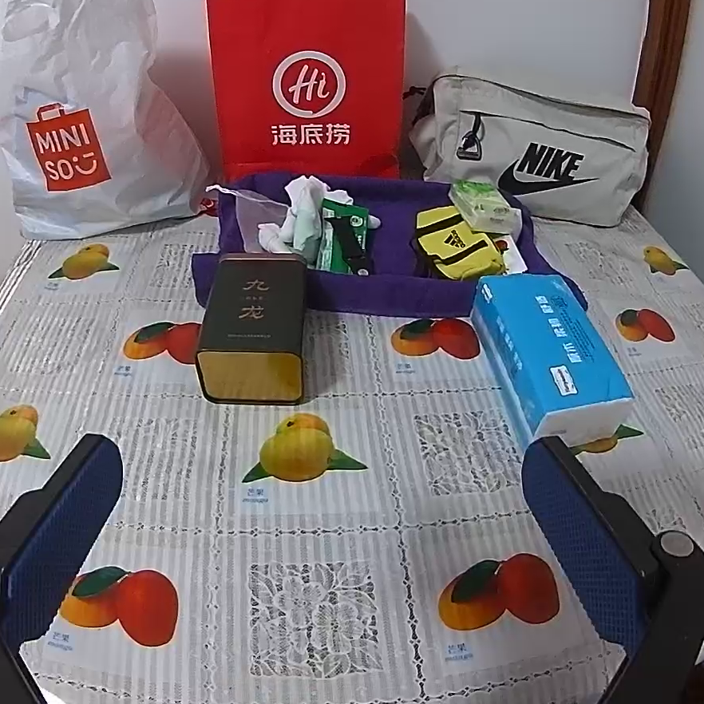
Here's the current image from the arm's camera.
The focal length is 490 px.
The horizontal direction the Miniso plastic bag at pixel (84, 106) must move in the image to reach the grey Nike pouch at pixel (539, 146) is right.
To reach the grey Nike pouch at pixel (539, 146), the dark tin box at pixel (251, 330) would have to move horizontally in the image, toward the right.
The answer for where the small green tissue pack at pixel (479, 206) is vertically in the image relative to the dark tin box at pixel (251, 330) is up.
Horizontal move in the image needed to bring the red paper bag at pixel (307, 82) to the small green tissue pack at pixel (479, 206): right.
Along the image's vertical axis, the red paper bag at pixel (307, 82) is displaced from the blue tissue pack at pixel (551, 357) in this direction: up.
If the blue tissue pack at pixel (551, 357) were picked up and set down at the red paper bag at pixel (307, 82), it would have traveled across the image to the left.
